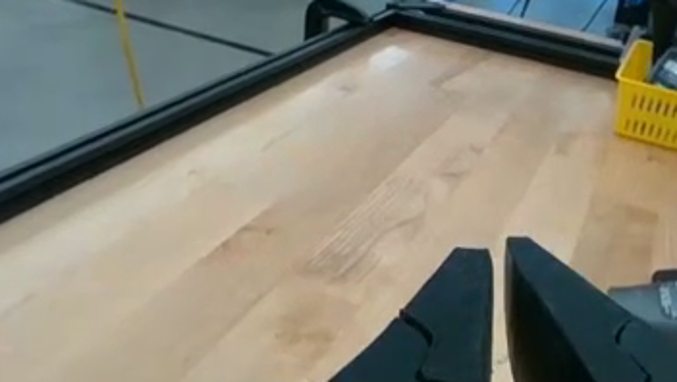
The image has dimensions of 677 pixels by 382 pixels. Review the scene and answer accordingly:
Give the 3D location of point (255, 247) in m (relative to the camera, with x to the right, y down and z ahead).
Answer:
(-0.047, 0.033, 0.383)

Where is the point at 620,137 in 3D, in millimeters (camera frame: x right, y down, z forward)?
(258, -48, 541)

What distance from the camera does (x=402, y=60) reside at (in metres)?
0.680

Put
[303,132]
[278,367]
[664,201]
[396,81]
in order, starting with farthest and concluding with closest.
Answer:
1. [396,81]
2. [303,132]
3. [664,201]
4. [278,367]

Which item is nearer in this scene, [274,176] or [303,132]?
[274,176]

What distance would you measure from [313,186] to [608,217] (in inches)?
8.32

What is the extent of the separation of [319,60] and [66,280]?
374 mm

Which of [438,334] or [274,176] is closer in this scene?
[438,334]

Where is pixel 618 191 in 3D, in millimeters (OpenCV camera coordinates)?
(216, 1, 457)

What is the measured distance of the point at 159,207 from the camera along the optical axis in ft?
1.361

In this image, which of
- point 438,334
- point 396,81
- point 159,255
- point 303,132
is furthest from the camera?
point 396,81

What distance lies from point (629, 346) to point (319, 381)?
0.247 m

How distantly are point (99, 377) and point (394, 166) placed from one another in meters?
0.250

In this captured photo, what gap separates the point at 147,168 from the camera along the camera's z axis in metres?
0.454

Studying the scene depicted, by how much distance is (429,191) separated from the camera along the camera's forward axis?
0.446 metres

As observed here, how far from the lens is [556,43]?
0.729 meters

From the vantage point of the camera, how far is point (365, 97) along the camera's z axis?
1.923 feet

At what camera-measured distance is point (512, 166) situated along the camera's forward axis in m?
0.484

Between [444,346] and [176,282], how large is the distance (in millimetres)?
304

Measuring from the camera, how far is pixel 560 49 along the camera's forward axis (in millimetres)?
704

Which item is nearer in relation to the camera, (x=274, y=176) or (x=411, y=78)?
(x=274, y=176)

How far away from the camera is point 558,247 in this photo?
393mm

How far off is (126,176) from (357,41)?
1.168 feet
